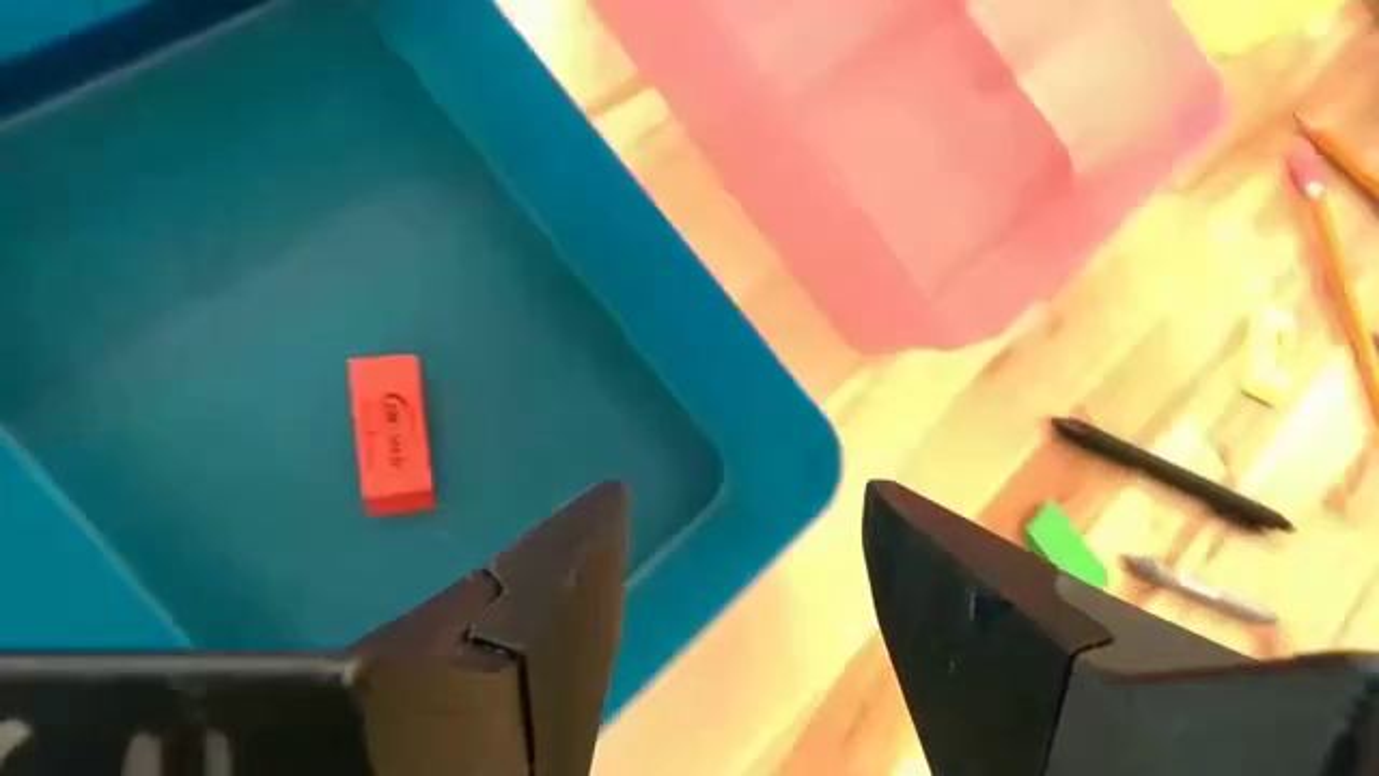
How far into the scene is the black pen, counting from the camera?
(a) 51.4 cm
(b) 80.0 cm
(c) 33.1 cm
(c) 33.1 cm
How far into the scene is the green eraser @ [1056, 539], counting from the camera?
(a) 29.8 cm
(b) 43.5 cm
(c) 20.4 cm
(d) 13.9 cm
(a) 29.8 cm
How far into the scene is the shallow blue rectangular plastic bin @ [313, 182], counting from the camera?
(a) 40.8 cm
(b) 23.6 cm
(c) 13.7 cm
(d) 7.9 cm
(b) 23.6 cm
How far into the scene is the pink bin @ [936, 171], counting from the camera?
(a) 45.1 cm
(b) 31.7 cm
(b) 31.7 cm
How far into the scene is the red eraser @ [391, 445], counting from the camera?
(a) 10.5 cm
(b) 22.2 cm
(c) 15.3 cm
(b) 22.2 cm
wondering how long the red eraser @ [391, 445] is
(a) 2.7 cm
(b) 9.6 cm
(c) 5.1 cm
(c) 5.1 cm
What gripper opening do I need for the red eraser @ [391, 445]?
2.1 cm.
